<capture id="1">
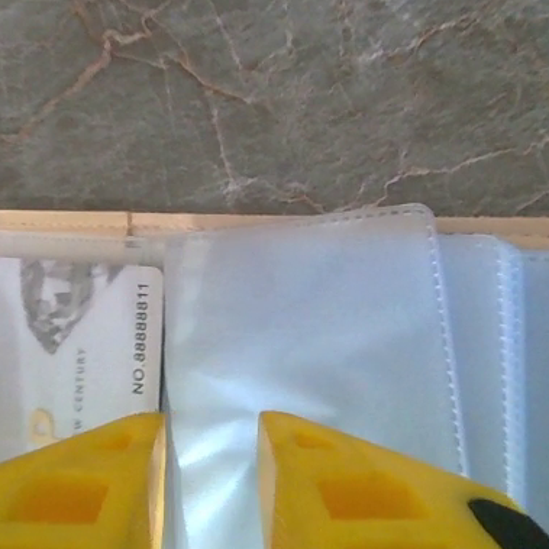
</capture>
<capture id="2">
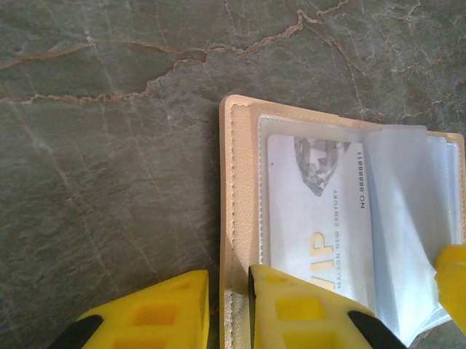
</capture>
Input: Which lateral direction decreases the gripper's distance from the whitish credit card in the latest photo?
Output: right
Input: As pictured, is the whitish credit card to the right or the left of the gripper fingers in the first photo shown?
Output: left
